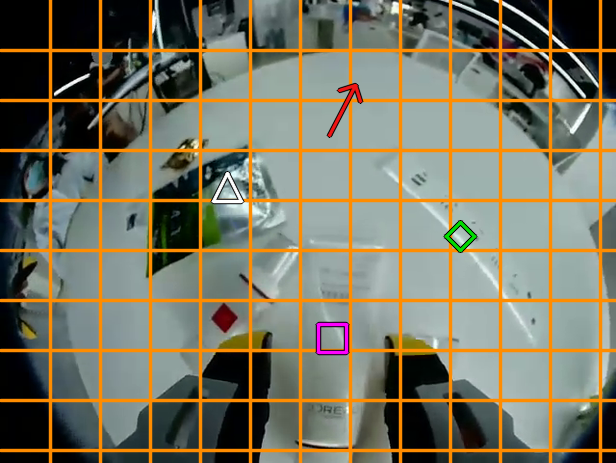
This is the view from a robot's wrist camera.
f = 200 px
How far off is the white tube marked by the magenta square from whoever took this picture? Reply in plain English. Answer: The camera is separated from the white tube marked by the magenta square by 13.7 centimeters.
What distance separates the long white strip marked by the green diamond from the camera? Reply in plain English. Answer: The z-distance from the camera to the long white strip marked by the green diamond is 16.9 centimeters.
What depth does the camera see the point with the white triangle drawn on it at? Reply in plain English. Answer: Seen from the camera, the point with the white triangle drawn on it lies at a depth of 18.9 centimeters.
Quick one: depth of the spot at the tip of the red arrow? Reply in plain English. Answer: The picture puts the spot at the tip of the red arrow at a depth of 29.3 centimeters.
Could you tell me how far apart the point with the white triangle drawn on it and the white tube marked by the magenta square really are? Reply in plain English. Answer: The actual distance between the point with the white triangle drawn on it and the white tube marked by the magenta square is close to 17.2 centimeters.
